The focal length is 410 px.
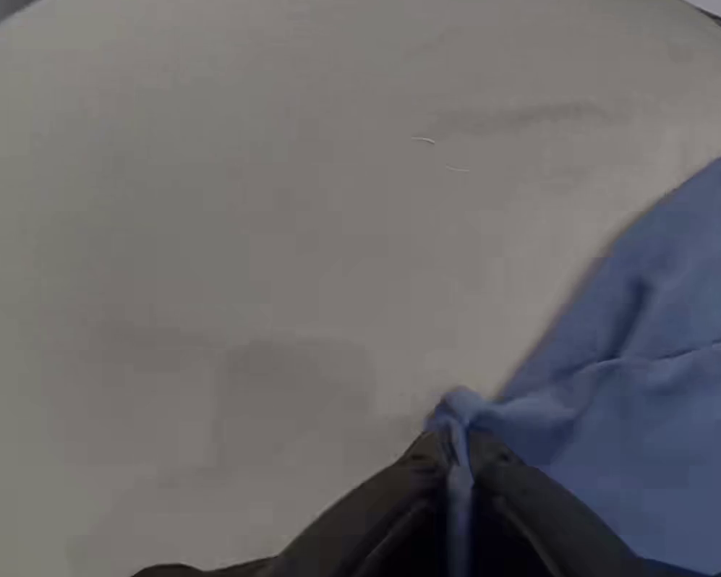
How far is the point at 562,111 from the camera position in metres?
0.257

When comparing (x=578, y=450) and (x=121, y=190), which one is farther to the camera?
(x=121, y=190)

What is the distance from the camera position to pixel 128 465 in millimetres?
123

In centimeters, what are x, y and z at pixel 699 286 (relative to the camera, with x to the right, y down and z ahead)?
(17.2, 0.2, 16.1)

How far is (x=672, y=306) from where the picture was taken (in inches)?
6.14

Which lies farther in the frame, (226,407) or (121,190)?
(121,190)

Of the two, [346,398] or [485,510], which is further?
[346,398]

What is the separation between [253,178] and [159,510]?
14.6 centimetres

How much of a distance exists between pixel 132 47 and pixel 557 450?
37.8cm

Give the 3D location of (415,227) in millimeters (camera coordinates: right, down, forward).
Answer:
(25, -28, 184)

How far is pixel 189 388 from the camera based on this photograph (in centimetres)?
13.8

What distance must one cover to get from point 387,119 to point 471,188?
0.222ft

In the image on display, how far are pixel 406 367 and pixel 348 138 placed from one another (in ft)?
0.426

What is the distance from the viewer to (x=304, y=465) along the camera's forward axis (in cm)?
12.8

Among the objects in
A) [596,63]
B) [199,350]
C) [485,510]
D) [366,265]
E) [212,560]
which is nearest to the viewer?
[485,510]

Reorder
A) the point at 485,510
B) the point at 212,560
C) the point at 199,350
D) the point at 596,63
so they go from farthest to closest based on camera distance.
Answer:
the point at 596,63
the point at 199,350
the point at 212,560
the point at 485,510

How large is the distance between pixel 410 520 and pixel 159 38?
35.6 centimetres

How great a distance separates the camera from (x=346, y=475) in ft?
0.419

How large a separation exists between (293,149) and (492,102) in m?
0.143

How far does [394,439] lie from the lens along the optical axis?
0.134 metres

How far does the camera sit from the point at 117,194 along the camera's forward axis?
181mm

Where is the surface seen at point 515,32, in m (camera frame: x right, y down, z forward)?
(0.143, -0.257, 0.335)

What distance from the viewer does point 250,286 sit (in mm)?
161
